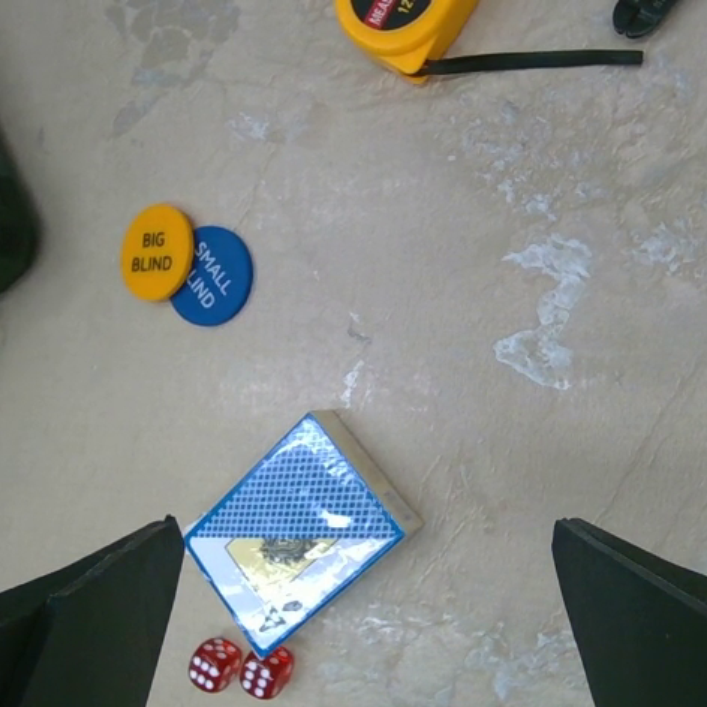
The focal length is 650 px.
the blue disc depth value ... 315 millimeters
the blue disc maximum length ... 47 millimeters
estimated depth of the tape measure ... 262 millimeters
